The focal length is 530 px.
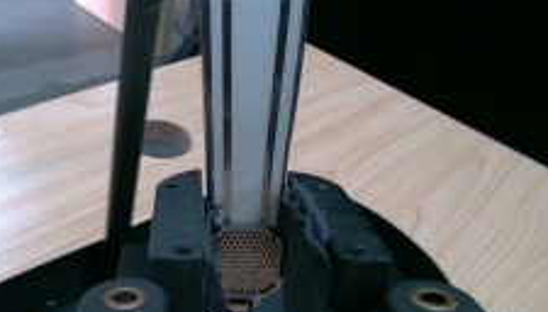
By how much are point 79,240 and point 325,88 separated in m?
0.298

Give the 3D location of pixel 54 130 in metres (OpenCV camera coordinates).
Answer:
(-0.159, -0.019, 0.368)

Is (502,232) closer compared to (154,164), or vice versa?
(154,164)

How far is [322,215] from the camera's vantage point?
9.1 centimetres

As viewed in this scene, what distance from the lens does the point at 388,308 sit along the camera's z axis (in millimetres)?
75

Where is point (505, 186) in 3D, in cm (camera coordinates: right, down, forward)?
(17.9, 2.5, 44.6)

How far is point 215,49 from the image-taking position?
0.287ft

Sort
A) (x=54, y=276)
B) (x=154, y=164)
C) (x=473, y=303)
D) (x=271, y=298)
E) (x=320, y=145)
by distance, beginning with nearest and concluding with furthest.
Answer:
(x=473, y=303) → (x=54, y=276) → (x=271, y=298) → (x=154, y=164) → (x=320, y=145)

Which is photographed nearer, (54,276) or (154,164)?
(54,276)

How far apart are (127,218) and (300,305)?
6.05 inches

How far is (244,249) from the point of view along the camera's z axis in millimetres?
102

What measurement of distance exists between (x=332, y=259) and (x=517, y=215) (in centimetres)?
37.7

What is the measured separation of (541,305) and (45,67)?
174.7cm

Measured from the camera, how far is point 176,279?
7.6 cm

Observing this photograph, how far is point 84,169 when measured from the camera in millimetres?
339

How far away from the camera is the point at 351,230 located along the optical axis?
8.7 cm

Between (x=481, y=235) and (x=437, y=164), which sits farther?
(x=437, y=164)

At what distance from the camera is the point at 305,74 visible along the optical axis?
534 mm

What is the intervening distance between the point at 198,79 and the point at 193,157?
11.8 centimetres

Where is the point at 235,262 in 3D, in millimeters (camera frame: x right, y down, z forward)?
(-8, 21, 102)

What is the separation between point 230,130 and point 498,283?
303mm

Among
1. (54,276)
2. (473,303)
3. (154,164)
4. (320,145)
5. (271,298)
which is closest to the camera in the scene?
(473,303)

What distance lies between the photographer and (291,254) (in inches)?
3.93
